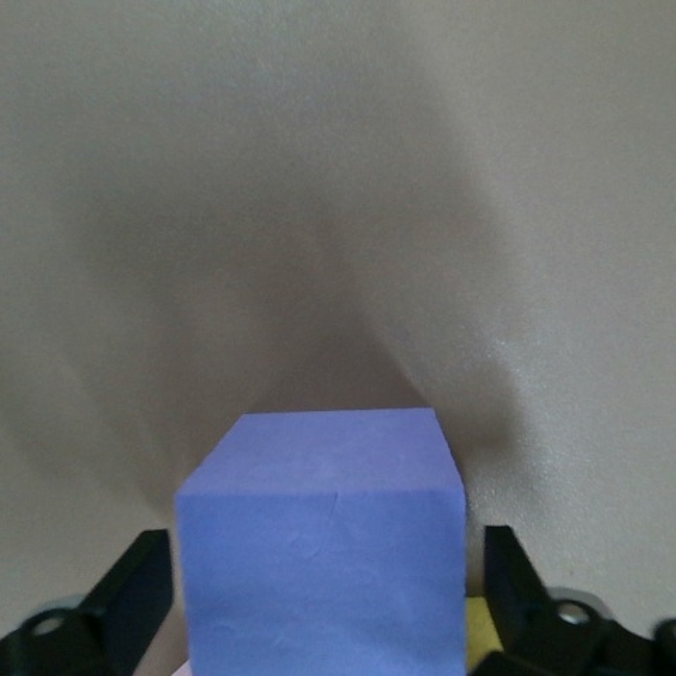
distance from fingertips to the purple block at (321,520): 6 cm.
